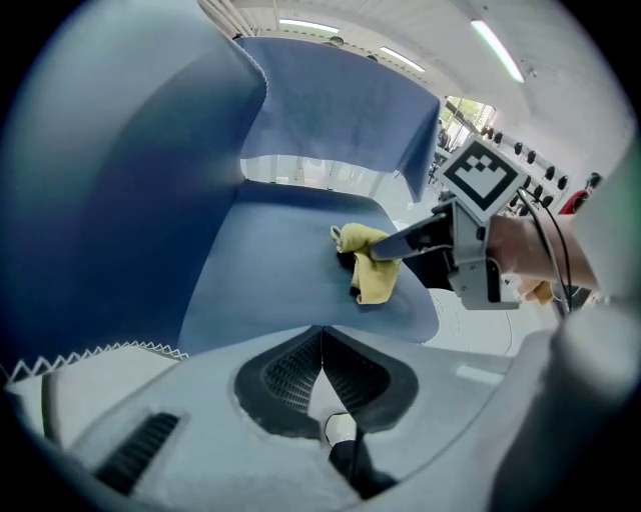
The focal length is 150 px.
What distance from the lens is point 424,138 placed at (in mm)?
382

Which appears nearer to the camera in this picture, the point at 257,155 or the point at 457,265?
the point at 457,265

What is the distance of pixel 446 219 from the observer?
120 millimetres

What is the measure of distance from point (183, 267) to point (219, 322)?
7.7cm

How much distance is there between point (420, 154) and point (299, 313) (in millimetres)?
623

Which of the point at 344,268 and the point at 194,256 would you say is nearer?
the point at 194,256

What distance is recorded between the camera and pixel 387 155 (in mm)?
439

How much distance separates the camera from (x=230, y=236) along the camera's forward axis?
22.4cm

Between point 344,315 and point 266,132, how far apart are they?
0.487 meters

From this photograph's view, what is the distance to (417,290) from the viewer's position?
0.788 ft

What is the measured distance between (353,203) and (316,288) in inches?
10.20

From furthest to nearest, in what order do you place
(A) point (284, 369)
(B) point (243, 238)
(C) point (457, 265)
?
(B) point (243, 238) > (C) point (457, 265) > (A) point (284, 369)

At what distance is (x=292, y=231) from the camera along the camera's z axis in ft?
0.853

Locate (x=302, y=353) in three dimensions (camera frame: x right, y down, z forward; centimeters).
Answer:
(-1.0, 6.1, 8.1)

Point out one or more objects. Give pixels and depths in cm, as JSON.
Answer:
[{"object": "cloth", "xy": [373, 270], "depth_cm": 20.6}, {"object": "seat", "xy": [280, 270], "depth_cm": 20.8}]

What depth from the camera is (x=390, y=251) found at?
176 millimetres

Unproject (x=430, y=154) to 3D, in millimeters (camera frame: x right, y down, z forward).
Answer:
(380, -341, 398)

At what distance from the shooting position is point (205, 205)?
18.2cm
